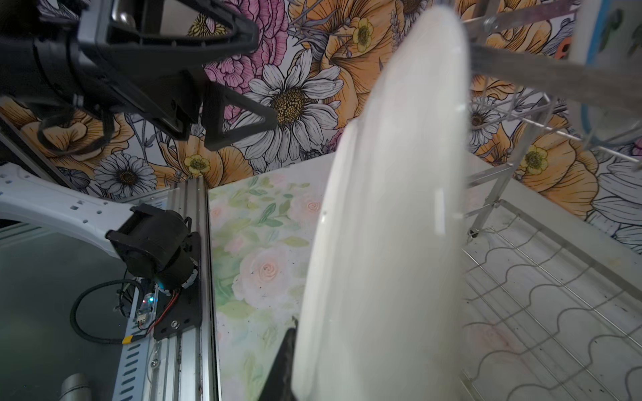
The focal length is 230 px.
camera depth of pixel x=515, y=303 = 13.7 in
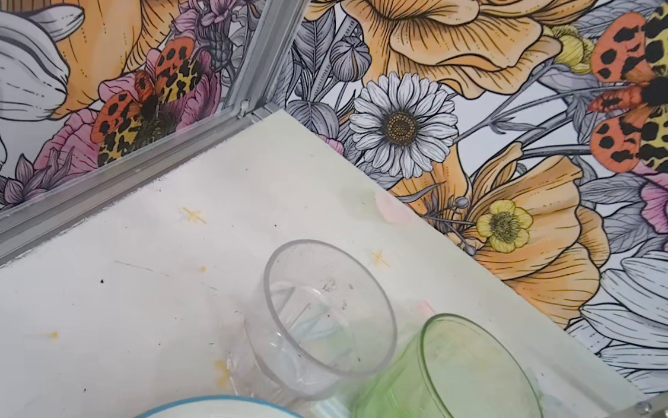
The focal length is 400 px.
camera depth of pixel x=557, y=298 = 21.6 in
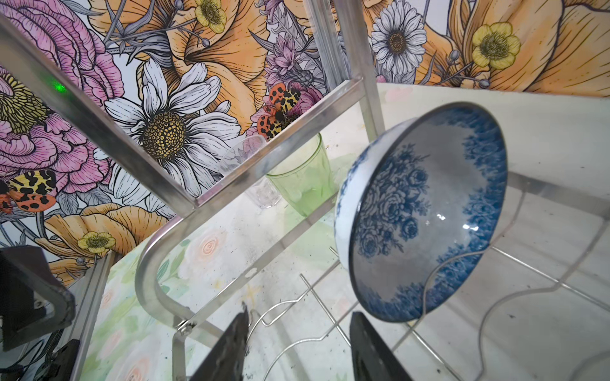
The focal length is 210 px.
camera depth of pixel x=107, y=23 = 14.6 in
